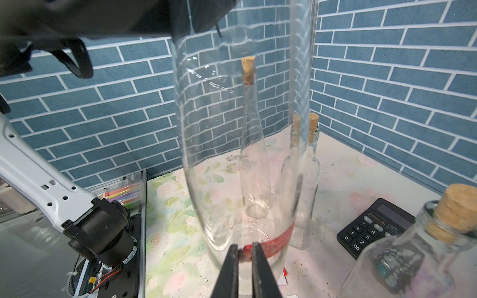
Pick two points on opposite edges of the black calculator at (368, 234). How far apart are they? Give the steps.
Physical size: about 14.9 cm
Edge pixels: (348, 252), (399, 208)
Size in pixels = sqrt((399 - 348)^2 + (252 - 208)^2) = 67 px
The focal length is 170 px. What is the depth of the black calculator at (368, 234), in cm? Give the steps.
Depth = focal length * physical size / size in pixels = 170 * 14.9 / 67 = 37.8 cm
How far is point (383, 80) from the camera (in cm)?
49.7
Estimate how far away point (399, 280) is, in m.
0.149
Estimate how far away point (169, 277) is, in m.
0.347
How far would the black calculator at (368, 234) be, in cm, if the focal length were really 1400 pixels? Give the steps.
Depth = focal length * physical size / size in pixels = 1400 * 14.9 / 67 = 311.3 cm
